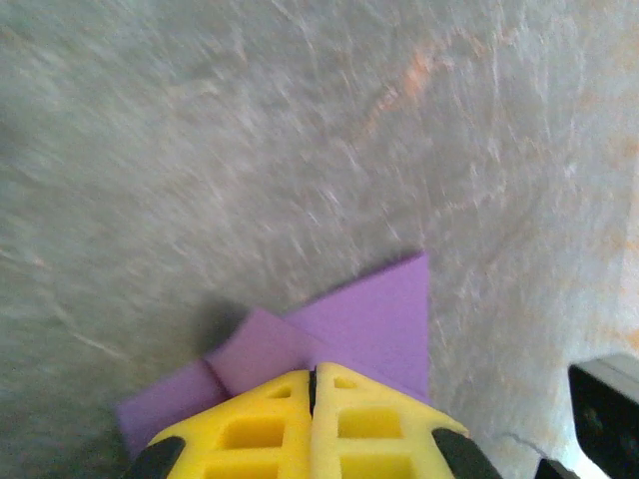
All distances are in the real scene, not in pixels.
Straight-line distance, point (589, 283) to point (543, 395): 14 centimetres.
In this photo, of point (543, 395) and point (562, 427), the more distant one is point (562, 427).
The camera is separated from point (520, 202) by 20 centimetres.
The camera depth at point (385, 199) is 11 centimetres.
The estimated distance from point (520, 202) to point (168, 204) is 18 centimetres.
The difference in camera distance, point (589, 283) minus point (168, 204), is 30 centimetres.
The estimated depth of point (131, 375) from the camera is 7 centimetres.
